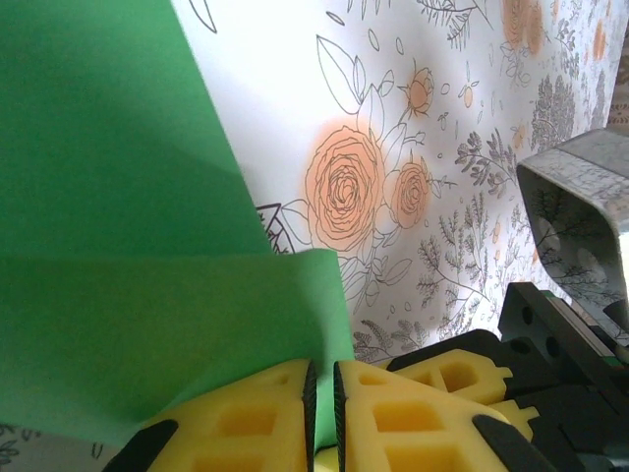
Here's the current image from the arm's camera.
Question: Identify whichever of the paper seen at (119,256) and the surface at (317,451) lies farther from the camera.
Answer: The surface at (317,451).

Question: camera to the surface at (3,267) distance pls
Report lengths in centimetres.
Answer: It's roughly 5.0 cm from the lens.

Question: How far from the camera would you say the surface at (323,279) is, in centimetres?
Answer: Roughly 8.7 cm.

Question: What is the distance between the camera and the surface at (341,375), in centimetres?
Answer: Around 8.1 cm.

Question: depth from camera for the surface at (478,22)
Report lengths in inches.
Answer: Looks like 6.9 in.

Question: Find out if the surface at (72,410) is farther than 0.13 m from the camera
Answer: Nope

